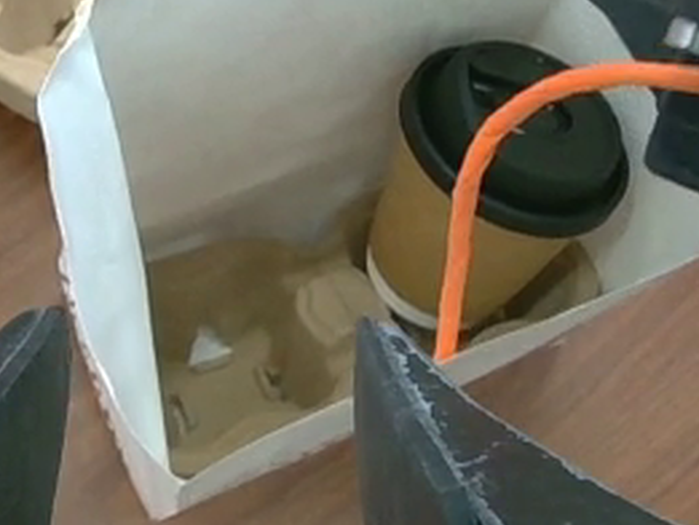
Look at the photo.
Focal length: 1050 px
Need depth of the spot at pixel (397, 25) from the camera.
approx. 0.370 meters
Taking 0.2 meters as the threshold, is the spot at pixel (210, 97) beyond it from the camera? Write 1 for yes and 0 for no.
1
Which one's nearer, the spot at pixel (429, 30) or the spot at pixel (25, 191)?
the spot at pixel (429, 30)
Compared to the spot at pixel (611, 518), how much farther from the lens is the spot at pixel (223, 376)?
approx. 0.388 meters
